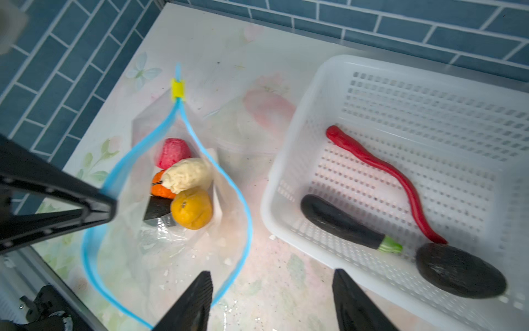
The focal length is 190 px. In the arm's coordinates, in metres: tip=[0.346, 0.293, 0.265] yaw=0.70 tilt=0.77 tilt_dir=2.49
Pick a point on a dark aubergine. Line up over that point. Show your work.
Dark aubergine: at (326, 216)
Where the gripper would land: (296, 244)
Gap right in the image: about 0.050 m
Gap up in the image: about 0.040 m
Image right, in the arm's axes = (cos(yaw), sin(yaw)) = (cos(0.70), sin(0.70)) = (0.765, 0.644)
Image up, in the arm's axes = (-sin(yaw), cos(yaw)) = (-0.644, 0.765)
Move = gap right * image right + gap up * image up = 0.050 * (0.765, 0.644) + 0.040 * (-0.644, 0.765) = (0.012, 0.063) m
New position = tip + move = (0.346, 0.293) + (0.012, 0.063) = (0.358, 0.356) m
Length of the move = sqrt(0.012^2 + 0.063^2) = 0.064 m
Lined up before the move (within 0.02 m)? 0.064 >= 0.02, so no
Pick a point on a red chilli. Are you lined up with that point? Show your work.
Red chilli: at (344, 141)
Where the gripper would land: (296, 244)
Gap right in the image: about 0.096 m
Gap up in the image: about 0.165 m
Image right, in the arm's axes = (cos(yaw), sin(yaw)) = (cos(0.70), sin(0.70)) = (0.765, 0.644)
Image up, in the arm's axes = (-sin(yaw), cos(yaw)) = (-0.644, 0.765)
Move = gap right * image right + gap up * image up = 0.096 * (0.765, 0.644) + 0.165 * (-0.644, 0.765) = (-0.033, 0.188) m
New position = tip + move = (0.346, 0.293) + (-0.033, 0.188) = (0.313, 0.481) m
Length of the move = sqrt((-0.033)^2 + 0.188^2) = 0.191 m
Lined up (within 0.02 m)? 0.191 >= 0.02, so no
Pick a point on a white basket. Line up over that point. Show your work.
White basket: at (447, 127)
Where the gripper would land: (296, 244)
Gap right in the image: about 0.237 m
Gap up in the image: about 0.161 m
Image right, in the arm's axes = (cos(yaw), sin(yaw)) = (cos(0.70), sin(0.70)) = (0.765, 0.644)
Image up, in the arm's axes = (-sin(yaw), cos(yaw)) = (-0.644, 0.765)
Move = gap right * image right + gap up * image up = 0.237 * (0.765, 0.644) + 0.161 * (-0.644, 0.765) = (0.078, 0.276) m
New position = tip + move = (0.346, 0.293) + (0.078, 0.276) = (0.424, 0.569) m
Length of the move = sqrt(0.078^2 + 0.276^2) = 0.287 m
Lined up before the move (within 0.02 m)? 0.287 >= 0.02, so no
